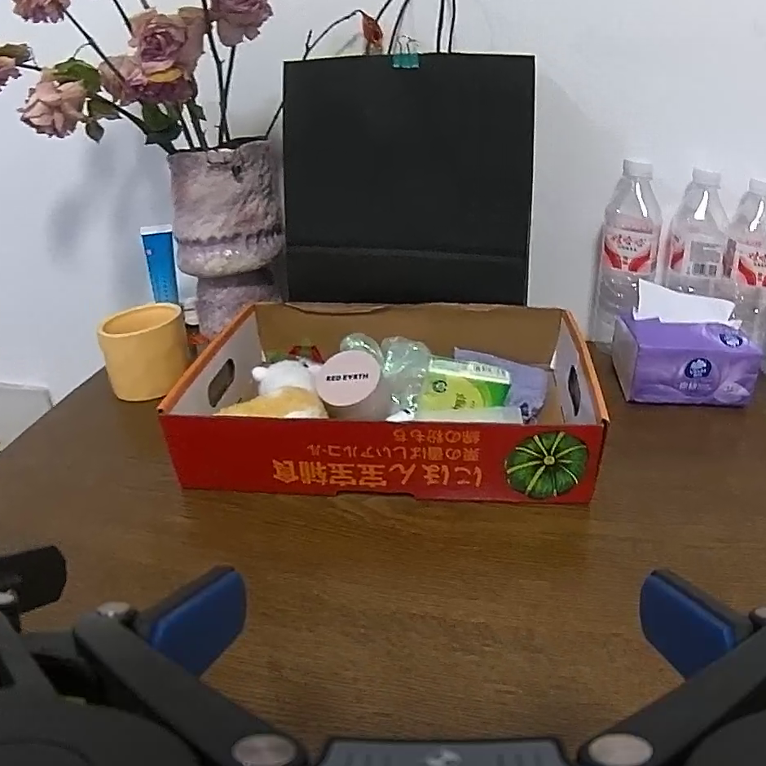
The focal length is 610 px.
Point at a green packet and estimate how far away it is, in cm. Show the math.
Pixel: (455, 384)
Opposite edges: (424, 383), (508, 390)
Apparent size = √((508 − 424)² + (390 − 383)²) = 84 px
Real size ≈ 6.5 cm
Distance from the camera = focal length × real size / apparent size = 610 × 6.5 / 84 = 47.2 cm
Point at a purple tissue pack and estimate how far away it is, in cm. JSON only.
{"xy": [663, 362], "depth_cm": 54.7}
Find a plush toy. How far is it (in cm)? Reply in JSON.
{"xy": [288, 395], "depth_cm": 45.8}
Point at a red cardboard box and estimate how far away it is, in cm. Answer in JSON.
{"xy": [550, 458], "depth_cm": 41.7}
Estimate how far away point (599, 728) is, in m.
0.280
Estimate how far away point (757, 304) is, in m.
0.602
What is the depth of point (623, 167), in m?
0.582
